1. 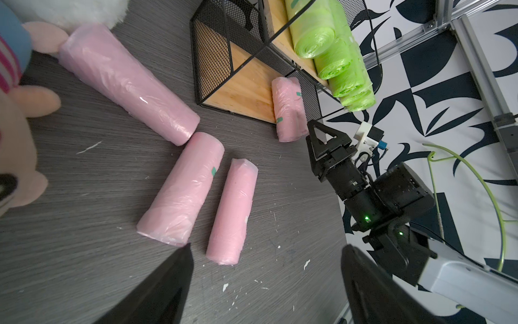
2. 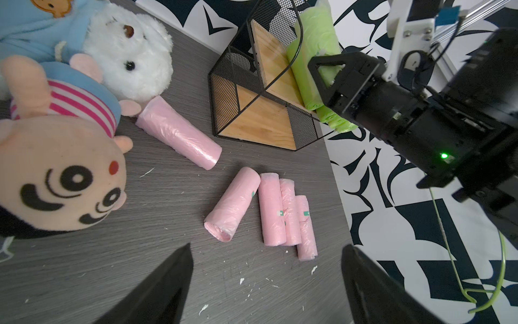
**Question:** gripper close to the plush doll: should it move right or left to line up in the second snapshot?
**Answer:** Left.

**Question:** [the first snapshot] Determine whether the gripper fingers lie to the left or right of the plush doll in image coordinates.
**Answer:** Right.

